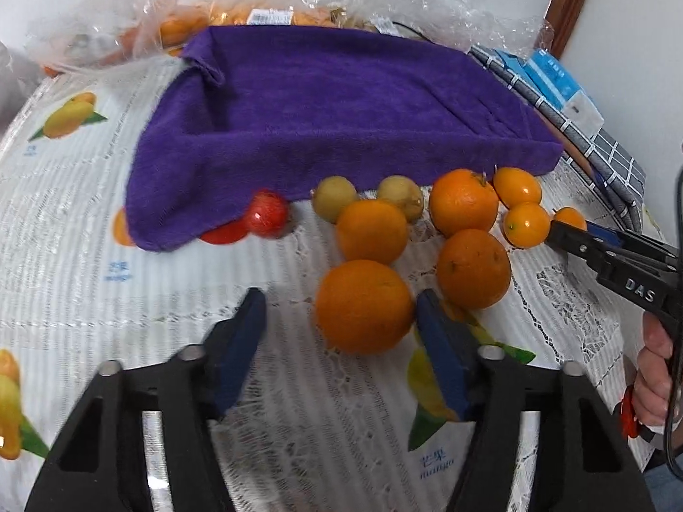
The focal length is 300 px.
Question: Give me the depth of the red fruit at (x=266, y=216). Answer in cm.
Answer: Approximately 14 centimeters.

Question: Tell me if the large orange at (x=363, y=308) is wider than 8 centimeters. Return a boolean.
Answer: False

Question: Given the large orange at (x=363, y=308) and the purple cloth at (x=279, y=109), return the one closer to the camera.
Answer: The large orange.

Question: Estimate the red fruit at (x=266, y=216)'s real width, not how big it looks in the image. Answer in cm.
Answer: Approximately 2 centimeters.

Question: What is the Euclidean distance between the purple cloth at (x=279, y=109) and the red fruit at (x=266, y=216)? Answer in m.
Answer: Approximately 0.11 meters.

